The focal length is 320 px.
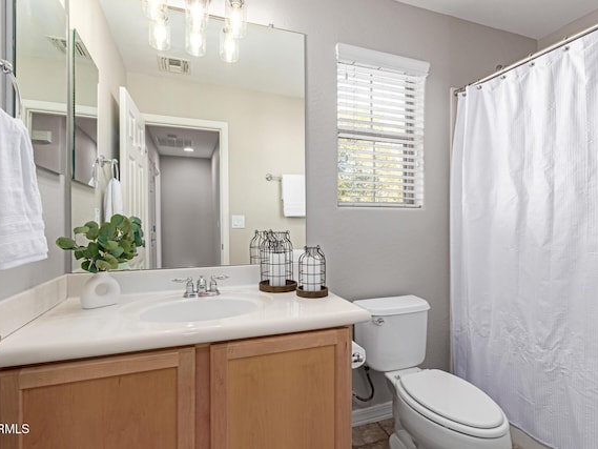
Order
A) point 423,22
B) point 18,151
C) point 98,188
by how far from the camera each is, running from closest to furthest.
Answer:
point 18,151
point 98,188
point 423,22

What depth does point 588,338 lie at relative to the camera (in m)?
1.37

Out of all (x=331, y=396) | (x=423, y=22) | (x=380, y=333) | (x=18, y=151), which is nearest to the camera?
(x=18, y=151)

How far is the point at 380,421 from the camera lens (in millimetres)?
1854

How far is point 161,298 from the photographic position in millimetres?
1348

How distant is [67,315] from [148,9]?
4.24 ft

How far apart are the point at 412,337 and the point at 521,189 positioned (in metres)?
0.92

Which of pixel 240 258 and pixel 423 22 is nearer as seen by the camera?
pixel 240 258

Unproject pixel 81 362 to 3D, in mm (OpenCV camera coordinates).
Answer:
(-597, 377, 860)

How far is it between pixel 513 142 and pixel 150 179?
5.90 feet

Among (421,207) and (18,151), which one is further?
(421,207)

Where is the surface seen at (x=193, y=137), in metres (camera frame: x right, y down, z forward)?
(-0.50, -0.42, 1.51)

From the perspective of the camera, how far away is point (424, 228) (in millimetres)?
1980

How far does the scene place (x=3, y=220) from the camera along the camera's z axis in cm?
76

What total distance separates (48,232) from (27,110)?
423mm

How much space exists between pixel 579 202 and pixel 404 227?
79 cm

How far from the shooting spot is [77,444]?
852mm

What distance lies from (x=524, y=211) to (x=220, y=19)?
1.76 meters

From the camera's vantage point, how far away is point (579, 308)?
1.40m

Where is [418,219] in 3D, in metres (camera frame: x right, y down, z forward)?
(0.73, -0.03, 1.96)

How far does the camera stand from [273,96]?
1625mm

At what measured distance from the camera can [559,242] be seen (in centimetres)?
146
